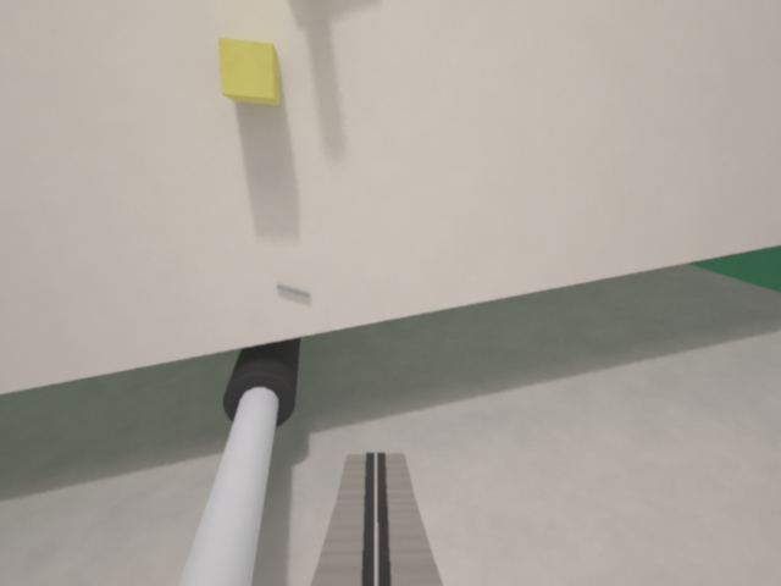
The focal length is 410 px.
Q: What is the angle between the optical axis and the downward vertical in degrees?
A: Around 22 deg
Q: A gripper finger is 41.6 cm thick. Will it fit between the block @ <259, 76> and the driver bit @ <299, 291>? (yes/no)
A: No
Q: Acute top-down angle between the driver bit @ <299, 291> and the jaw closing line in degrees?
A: Around 21 deg
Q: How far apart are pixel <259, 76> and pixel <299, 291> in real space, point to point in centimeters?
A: Around 23.2 cm
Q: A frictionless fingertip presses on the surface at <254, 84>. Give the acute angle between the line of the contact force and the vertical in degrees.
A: Around 0 deg
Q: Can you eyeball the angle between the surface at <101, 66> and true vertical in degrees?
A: Around 90 deg
